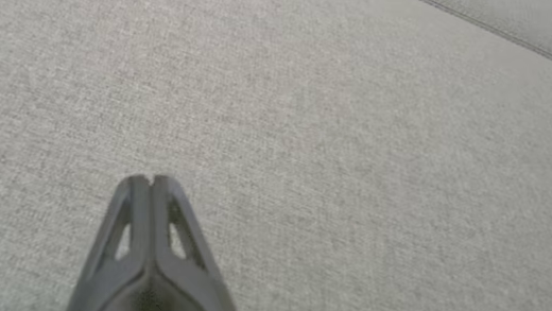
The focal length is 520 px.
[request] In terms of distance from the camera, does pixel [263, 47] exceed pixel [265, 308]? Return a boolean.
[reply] true
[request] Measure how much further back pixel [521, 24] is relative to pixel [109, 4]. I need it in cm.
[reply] It's 44.0 cm deeper.
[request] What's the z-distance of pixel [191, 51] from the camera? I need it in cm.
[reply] Somewhere near 21.3 cm.
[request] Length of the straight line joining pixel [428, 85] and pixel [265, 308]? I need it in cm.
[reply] I'd say 17.4 cm.
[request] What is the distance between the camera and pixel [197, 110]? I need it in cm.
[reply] Roughly 18.9 cm from the viewpoint.
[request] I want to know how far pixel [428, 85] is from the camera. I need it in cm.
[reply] The depth is 28.5 cm.
